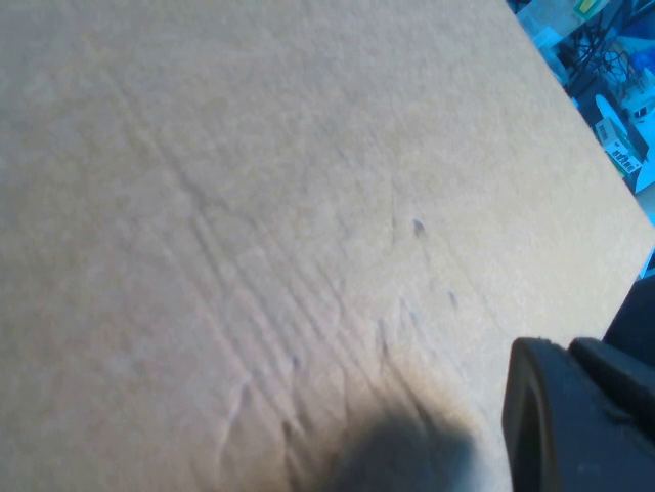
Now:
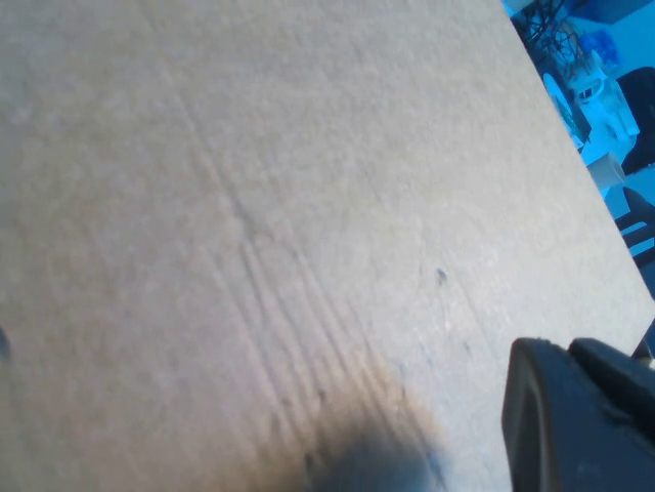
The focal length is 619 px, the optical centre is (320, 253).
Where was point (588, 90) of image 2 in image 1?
[643, 109]
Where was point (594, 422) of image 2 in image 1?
on the gripper
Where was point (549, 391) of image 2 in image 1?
on the gripper
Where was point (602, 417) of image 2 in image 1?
on the gripper
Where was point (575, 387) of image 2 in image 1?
on the gripper
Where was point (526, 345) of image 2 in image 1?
on the gripper
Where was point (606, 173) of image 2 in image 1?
out of view
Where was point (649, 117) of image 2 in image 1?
out of view
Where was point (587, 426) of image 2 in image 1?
on the gripper
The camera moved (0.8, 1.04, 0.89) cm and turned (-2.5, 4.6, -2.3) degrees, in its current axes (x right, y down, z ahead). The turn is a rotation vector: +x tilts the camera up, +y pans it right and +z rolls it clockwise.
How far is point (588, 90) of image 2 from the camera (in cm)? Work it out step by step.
Same point in image 1: (643, 109)
Lens distortion: small
With the camera's turn undone = (643, 109) rotated by (2.5, -4.6, 2.3) degrees = (591, 98)
Disparity in y = 98 - 90 = 8 px, too small to triangulate
Estimated depth: about 164.4 cm
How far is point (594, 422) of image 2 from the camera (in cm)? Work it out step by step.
Same point in image 1: it moves with the camera, so can't triangulate
Estimated depth: about 8.5 cm
